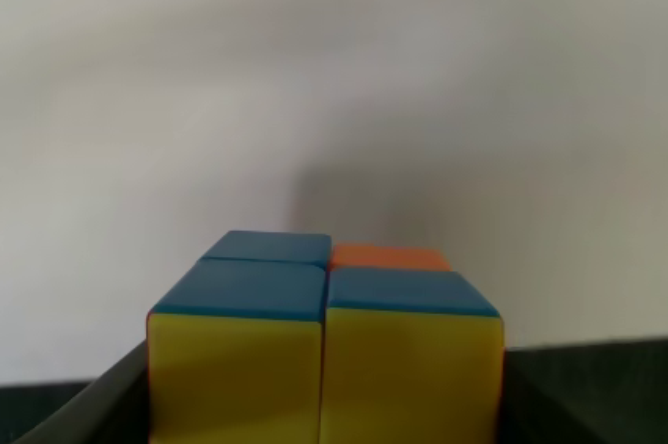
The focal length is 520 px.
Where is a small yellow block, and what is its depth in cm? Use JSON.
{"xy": [412, 363], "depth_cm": 7.7}
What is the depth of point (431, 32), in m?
0.171
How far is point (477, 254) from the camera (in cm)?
15.3
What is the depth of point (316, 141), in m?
0.164
